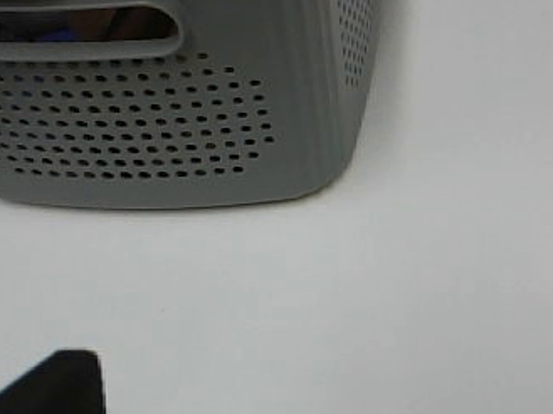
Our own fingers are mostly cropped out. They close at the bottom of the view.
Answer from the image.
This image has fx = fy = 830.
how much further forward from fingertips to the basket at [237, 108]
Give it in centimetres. The basket at [237, 108]: 29.6 centimetres.
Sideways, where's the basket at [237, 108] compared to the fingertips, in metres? About 0.058 metres to the left, I think.
